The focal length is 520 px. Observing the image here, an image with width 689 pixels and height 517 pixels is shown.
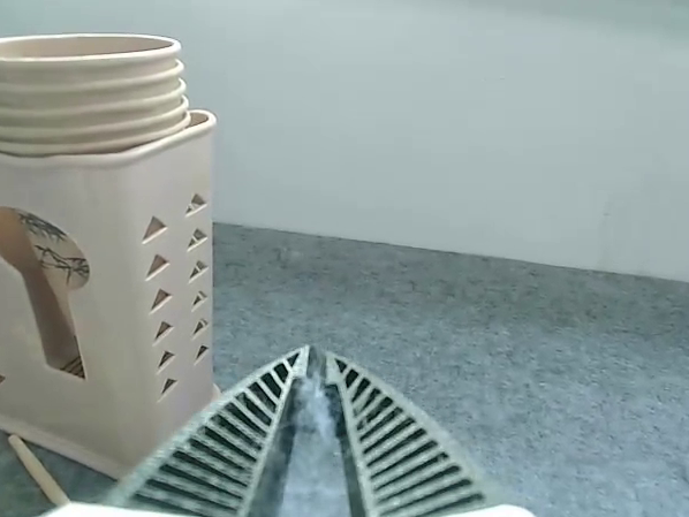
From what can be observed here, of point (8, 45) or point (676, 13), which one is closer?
point (8, 45)

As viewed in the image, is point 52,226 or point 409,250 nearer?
point 52,226

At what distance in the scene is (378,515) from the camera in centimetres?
8.0

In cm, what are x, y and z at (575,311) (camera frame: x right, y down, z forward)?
(18.3, 4.2, 40.9)

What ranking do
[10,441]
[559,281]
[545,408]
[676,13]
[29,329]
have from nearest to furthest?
[29,329], [10,441], [545,408], [676,13], [559,281]

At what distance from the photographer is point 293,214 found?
480 millimetres

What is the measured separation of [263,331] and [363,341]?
0.07m

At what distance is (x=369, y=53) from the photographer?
0.41 m

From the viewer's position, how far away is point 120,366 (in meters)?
0.21

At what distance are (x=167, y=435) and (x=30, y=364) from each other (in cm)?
6.7

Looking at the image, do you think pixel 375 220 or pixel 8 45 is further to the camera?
pixel 375 220

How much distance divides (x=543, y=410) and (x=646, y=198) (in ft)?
0.79

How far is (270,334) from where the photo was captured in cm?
34.9

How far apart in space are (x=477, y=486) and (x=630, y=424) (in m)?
0.27

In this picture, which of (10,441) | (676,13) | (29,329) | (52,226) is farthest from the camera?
(676,13)

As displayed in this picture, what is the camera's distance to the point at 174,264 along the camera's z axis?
21.3 centimetres

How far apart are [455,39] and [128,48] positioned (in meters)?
0.27

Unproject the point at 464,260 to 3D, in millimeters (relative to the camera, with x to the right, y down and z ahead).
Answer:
(109, 2, 466)

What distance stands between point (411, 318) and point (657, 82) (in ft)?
0.87

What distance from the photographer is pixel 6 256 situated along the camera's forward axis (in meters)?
0.20

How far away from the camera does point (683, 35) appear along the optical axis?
1.258 feet

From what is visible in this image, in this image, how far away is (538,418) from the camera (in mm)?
301

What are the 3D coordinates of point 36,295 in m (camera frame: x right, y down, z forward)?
(-0.123, 0.015, 0.210)
